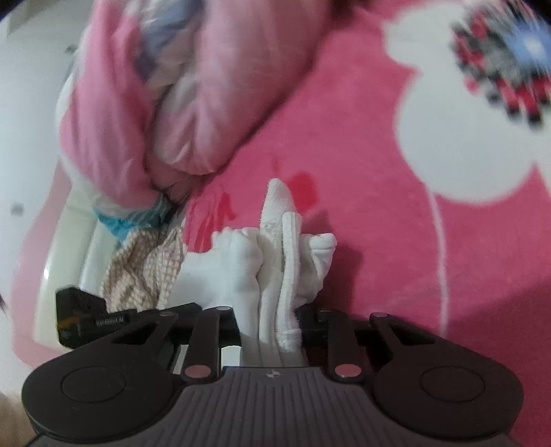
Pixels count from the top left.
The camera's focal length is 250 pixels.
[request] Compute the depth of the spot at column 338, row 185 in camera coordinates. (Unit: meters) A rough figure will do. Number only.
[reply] 0.16
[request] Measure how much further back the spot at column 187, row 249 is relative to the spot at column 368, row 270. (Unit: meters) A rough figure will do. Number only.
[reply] 0.27
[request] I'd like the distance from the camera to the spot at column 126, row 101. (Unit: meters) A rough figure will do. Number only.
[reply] 0.27
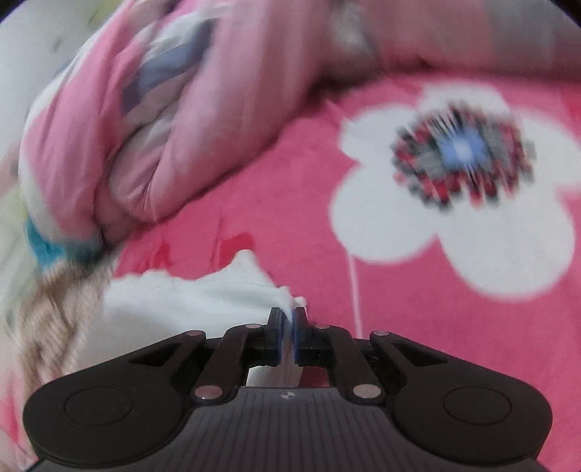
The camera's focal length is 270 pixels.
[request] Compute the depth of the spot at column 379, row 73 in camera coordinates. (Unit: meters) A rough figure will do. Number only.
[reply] 0.30
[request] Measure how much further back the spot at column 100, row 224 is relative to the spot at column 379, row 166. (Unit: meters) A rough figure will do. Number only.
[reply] 0.19
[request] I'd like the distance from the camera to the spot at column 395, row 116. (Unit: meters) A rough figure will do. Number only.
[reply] 0.24
